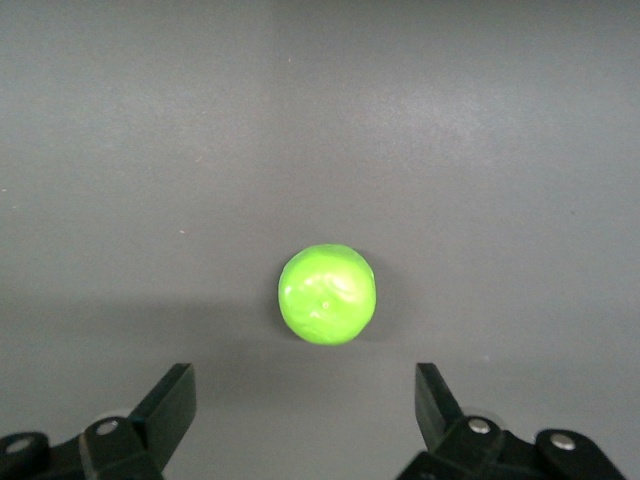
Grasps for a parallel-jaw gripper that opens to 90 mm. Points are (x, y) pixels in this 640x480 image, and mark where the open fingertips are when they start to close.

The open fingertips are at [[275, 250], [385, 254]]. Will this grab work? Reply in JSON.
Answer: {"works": false, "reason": "slips"}

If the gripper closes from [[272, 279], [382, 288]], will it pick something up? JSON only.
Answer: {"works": true}

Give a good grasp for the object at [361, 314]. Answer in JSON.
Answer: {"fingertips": [[269, 288], [384, 296]]}

